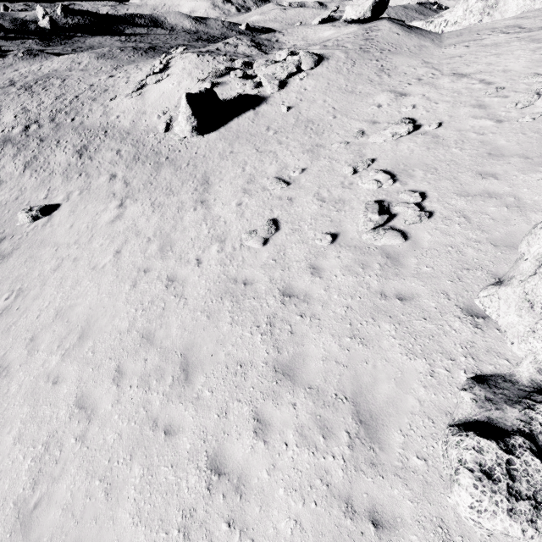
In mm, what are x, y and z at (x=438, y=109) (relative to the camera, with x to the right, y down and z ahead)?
(7387, -7125, 11969)

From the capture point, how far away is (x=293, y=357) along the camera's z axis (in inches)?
244

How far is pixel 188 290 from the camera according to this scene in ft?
28.3

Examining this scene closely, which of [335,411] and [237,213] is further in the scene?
[237,213]

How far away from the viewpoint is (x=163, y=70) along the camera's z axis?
24266 millimetres

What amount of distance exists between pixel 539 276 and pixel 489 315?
1175 mm

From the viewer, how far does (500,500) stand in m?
3.43

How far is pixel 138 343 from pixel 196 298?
2.03 m

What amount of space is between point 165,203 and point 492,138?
13.3 m

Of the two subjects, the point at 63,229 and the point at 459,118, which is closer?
the point at 459,118

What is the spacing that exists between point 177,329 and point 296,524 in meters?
5.14

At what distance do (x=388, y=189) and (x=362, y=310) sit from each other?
4920 millimetres

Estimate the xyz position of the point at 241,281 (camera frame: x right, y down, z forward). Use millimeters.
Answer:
(-895, 324, 8297)

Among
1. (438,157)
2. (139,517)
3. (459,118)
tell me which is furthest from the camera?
(459,118)

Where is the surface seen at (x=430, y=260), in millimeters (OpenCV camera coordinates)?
(4022, -267, 6828)

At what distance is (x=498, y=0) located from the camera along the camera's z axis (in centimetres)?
1953

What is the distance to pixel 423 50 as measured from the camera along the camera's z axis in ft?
60.2

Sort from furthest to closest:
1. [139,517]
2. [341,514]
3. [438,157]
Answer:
[438,157] → [139,517] → [341,514]

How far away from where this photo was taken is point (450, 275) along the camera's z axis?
252 inches

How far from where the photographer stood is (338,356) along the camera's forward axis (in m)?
5.92

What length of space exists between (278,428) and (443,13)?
1257 inches

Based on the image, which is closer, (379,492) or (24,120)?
(379,492)

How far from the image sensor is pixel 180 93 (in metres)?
20.4
